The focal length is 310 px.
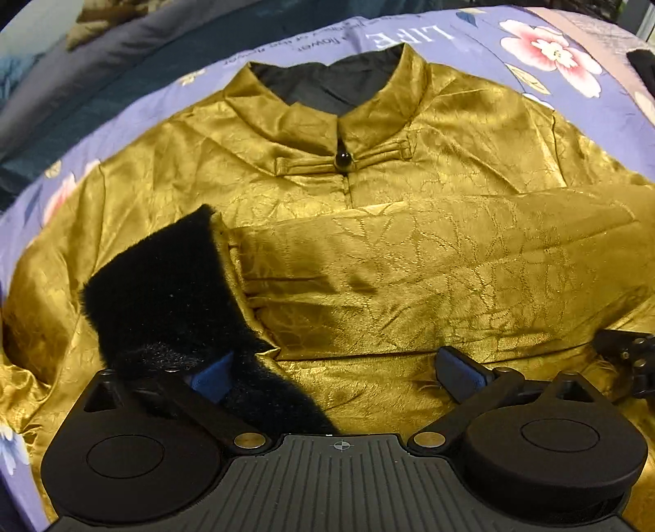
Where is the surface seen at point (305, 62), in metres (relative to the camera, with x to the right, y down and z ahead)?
(-0.028, -0.190, 0.220)

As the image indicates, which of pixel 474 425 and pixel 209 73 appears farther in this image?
pixel 209 73

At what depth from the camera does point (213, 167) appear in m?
0.164

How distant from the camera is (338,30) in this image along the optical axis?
0.243 m

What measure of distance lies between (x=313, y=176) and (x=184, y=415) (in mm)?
136

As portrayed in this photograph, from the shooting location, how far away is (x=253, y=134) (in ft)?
0.544

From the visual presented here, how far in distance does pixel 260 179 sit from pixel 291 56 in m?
0.162

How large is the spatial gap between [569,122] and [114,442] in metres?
0.314

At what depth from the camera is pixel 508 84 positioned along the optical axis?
0.202 metres

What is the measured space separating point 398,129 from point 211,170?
0.372 ft

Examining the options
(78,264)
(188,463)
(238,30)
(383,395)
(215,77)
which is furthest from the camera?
(238,30)

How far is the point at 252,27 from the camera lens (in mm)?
452

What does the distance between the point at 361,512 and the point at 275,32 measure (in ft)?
2.343

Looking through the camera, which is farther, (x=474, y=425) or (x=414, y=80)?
(x=414, y=80)

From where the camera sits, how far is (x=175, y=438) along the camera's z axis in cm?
5.6

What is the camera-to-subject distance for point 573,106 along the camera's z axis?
7.60 inches

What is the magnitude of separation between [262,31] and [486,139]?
58.0 cm

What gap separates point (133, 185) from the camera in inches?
6.57

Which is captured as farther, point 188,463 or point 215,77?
point 215,77

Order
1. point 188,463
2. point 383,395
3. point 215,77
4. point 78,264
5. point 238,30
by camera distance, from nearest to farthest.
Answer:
point 188,463 → point 383,395 → point 78,264 → point 215,77 → point 238,30

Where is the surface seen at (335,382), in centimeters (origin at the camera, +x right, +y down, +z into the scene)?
(-0.1, 4.5, 12.7)

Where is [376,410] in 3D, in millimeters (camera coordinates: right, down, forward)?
(17, 58, 124)

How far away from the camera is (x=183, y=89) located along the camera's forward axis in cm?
22.5
